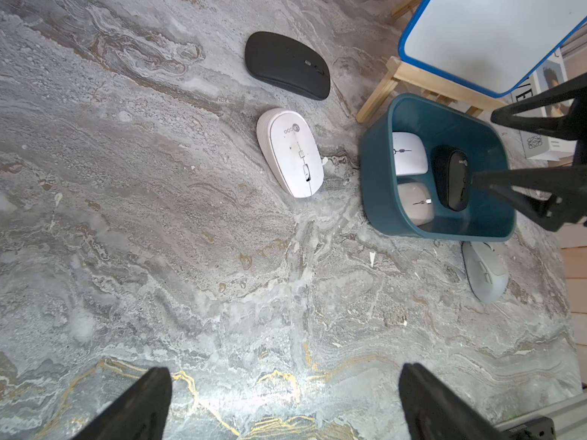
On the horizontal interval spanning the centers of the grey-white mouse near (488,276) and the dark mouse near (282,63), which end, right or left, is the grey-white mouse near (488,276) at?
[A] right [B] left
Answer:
[A]
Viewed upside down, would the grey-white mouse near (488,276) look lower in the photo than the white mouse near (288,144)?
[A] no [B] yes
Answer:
[A]
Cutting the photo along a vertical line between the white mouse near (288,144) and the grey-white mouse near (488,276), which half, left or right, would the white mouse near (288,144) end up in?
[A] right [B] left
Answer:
[B]
